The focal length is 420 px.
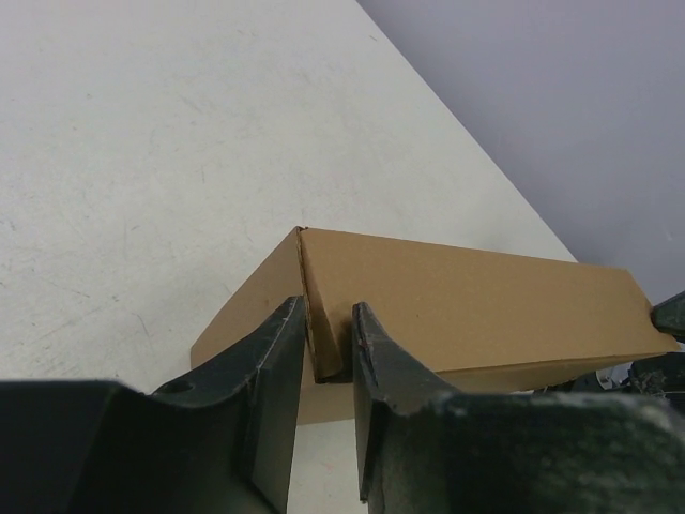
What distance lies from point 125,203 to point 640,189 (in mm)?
661

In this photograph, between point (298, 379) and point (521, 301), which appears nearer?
point (298, 379)

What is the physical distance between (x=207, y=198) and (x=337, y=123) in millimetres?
199

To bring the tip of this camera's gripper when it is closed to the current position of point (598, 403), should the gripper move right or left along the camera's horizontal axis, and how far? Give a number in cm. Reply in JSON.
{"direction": "right", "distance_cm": 2.5}

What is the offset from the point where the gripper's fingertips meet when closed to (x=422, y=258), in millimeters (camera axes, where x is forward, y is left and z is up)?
(32, -40, 19)

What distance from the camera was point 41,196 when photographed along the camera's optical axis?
282 millimetres

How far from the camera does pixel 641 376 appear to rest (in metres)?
0.388

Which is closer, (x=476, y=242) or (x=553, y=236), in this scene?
(x=476, y=242)

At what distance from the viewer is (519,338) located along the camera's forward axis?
0.185 metres

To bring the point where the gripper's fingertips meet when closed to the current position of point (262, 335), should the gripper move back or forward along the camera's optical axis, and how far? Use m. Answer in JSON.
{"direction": "back", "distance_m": 0.045}

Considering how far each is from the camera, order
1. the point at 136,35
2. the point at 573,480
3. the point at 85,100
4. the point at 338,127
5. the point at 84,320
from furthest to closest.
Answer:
the point at 338,127 > the point at 136,35 > the point at 85,100 > the point at 84,320 > the point at 573,480

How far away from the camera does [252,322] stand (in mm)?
180

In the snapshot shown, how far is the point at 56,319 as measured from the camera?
256mm

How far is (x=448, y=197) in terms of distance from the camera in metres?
0.526

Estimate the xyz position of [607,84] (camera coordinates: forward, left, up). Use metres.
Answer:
(0.569, -0.365, 0.243)

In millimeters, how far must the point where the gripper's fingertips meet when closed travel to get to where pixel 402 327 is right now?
29

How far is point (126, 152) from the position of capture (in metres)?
0.329

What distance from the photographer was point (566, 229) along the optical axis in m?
0.687

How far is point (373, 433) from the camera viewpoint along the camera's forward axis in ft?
0.146

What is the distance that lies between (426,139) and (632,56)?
0.934 ft

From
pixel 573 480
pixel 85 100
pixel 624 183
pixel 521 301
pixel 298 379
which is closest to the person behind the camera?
pixel 573 480

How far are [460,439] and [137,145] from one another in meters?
0.366

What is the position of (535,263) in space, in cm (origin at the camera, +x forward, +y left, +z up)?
(23.2, -10.8, -0.1)

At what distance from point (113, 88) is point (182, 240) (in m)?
0.148

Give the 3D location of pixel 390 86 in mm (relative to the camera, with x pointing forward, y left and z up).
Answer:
(572, -68, 239)

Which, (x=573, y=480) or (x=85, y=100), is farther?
(x=85, y=100)

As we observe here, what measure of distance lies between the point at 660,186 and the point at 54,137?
0.716 meters
